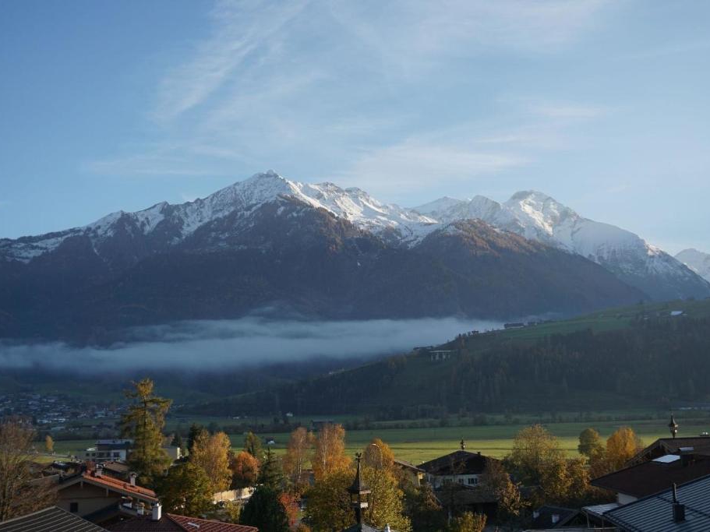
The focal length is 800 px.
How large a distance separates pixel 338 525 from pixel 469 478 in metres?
36.1

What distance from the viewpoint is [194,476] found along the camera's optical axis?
51.5 metres

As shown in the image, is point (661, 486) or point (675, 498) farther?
point (661, 486)

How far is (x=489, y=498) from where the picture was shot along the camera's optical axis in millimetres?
64035

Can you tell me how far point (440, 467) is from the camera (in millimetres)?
79353

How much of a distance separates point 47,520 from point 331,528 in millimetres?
22581

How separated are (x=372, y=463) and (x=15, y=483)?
32.0 meters

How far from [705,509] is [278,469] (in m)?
51.3

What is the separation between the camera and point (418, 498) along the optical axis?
185ft

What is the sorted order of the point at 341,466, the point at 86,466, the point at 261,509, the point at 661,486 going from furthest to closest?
the point at 341,466, the point at 86,466, the point at 261,509, the point at 661,486

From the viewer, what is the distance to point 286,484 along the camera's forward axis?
241ft

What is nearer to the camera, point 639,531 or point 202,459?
point 639,531

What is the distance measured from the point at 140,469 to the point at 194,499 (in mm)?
11929

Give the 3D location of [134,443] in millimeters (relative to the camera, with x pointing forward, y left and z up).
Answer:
(64042, 17682, -14251)

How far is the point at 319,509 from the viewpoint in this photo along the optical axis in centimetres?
4663

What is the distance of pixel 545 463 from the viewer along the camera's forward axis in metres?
69.8

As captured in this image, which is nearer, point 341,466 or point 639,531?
point 639,531

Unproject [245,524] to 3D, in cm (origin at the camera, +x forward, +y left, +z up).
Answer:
(4611, 630, -1494)

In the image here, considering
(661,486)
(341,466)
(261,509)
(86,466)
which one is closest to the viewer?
(661,486)

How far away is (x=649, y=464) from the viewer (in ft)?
141

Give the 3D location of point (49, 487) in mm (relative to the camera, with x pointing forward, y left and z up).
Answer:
(47325, 18094, -13113)

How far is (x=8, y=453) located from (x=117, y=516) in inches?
310

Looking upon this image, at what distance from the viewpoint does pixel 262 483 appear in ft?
211
